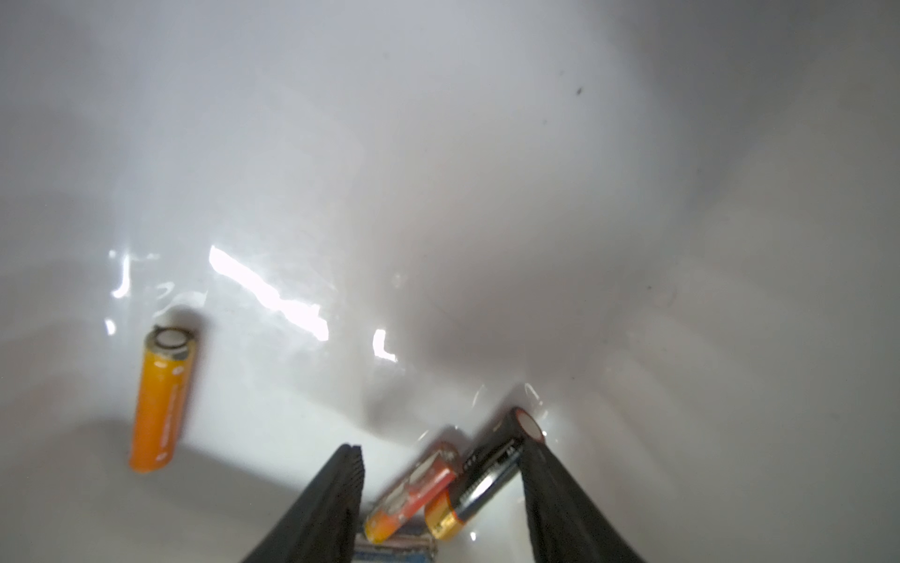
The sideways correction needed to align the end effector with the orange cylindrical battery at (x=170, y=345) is 3 inches left.
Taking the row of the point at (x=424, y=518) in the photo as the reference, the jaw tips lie above it.
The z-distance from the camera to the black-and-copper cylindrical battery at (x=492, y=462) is 4 inches.
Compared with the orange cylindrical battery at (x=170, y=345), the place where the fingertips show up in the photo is lower.
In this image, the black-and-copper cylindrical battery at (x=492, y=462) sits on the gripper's right.
